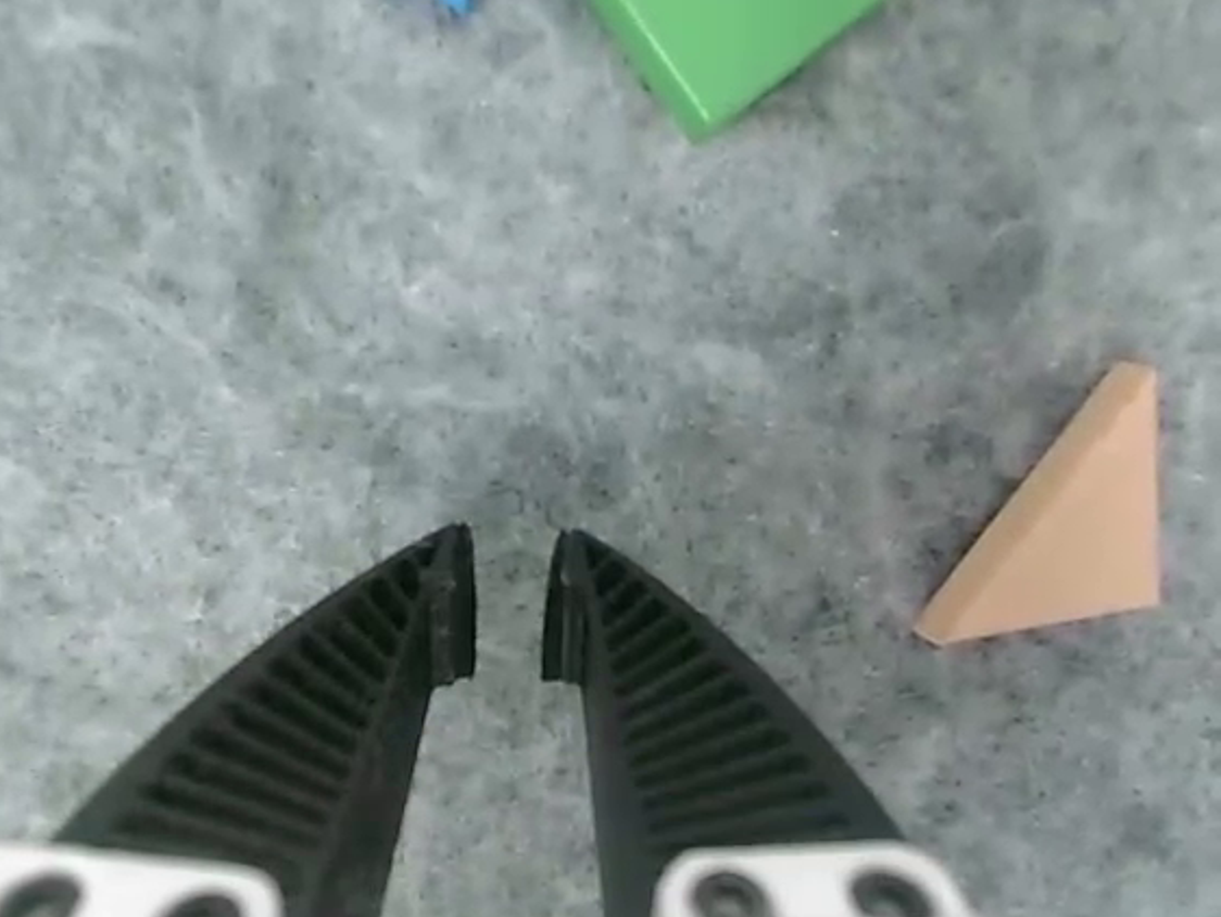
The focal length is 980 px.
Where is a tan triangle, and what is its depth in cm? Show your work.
Location: (1059, 522)
Endpoints: (1016, 486), (1158, 598)
Span in pixels = √((1158 - 1016)² + (598 - 486)²) = 181 px
Real span ≈ 2.5 cm
Distance = focal length × real span / span in pixels = 980 × 2.5 / 181 = 13.5 cm
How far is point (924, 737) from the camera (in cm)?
14.6
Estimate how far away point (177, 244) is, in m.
0.128
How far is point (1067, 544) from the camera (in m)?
0.136
